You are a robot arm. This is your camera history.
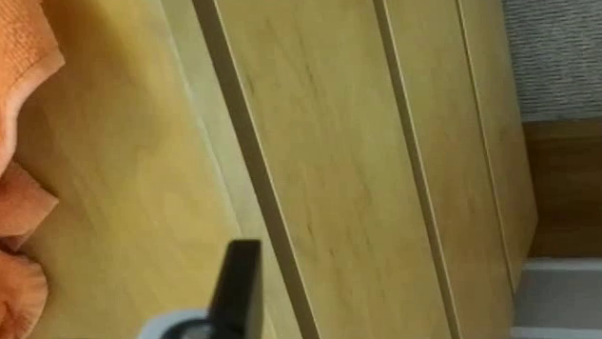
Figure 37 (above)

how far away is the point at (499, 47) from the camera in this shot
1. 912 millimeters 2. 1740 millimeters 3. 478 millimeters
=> 1
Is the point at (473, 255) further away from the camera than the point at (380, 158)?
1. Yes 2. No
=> 1
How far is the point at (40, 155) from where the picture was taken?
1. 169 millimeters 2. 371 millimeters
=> 2
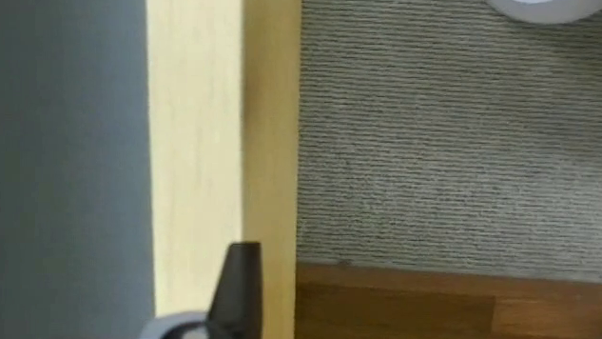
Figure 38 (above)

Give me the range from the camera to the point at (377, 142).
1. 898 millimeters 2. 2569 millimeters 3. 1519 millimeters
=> 1
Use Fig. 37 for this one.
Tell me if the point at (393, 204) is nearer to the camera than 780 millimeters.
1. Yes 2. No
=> 1
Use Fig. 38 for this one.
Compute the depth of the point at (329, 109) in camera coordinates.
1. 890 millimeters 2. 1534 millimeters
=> 1
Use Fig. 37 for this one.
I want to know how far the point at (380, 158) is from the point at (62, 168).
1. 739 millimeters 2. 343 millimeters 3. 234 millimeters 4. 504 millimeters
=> 3
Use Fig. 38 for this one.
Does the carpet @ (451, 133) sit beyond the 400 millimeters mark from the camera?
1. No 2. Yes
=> 2
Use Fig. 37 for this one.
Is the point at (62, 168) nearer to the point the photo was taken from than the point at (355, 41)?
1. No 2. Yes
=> 2
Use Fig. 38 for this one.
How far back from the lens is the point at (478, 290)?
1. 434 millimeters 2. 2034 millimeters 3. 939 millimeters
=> 3
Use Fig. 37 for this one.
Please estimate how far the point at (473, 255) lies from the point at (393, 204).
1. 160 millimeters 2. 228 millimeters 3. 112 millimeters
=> 2
